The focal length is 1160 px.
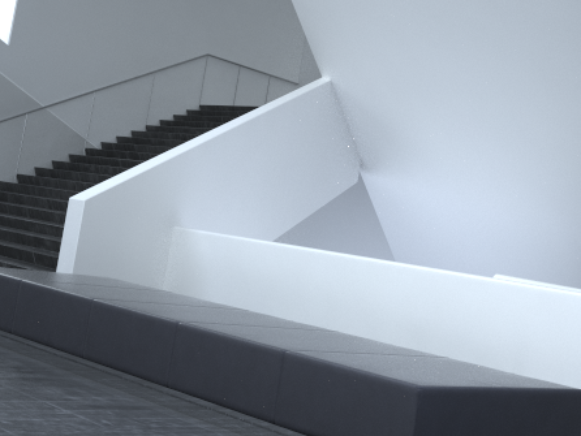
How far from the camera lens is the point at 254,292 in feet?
44.6

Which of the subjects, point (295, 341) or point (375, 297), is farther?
point (375, 297)

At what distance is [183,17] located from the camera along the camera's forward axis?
24.2 metres

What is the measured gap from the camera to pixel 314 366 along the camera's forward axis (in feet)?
22.4

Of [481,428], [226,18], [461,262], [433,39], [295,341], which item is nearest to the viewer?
[481,428]

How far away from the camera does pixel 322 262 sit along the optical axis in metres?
12.7

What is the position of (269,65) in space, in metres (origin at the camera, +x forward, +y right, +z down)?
(26.69, -0.50, -3.51)

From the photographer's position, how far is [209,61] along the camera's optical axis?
2500cm

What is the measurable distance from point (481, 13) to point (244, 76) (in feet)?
42.9

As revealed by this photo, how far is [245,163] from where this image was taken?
16.5 m

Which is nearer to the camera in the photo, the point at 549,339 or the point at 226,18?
the point at 549,339

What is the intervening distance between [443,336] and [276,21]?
16.6 metres

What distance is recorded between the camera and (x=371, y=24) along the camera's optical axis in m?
15.9

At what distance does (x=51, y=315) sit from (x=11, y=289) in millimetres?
721

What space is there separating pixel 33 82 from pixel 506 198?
30.5 feet

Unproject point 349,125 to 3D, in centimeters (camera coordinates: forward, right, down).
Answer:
(1926, 99, -154)

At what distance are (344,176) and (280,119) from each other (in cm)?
258

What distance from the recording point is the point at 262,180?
55.7 ft

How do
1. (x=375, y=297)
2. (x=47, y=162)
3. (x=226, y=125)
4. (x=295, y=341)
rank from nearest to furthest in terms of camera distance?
(x=295, y=341) < (x=375, y=297) < (x=226, y=125) < (x=47, y=162)

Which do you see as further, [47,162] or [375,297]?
[47,162]

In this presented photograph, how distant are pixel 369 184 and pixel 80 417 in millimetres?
13664

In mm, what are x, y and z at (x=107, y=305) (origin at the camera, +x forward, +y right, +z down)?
(8661, -1306, 618)

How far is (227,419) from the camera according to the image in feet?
24.4
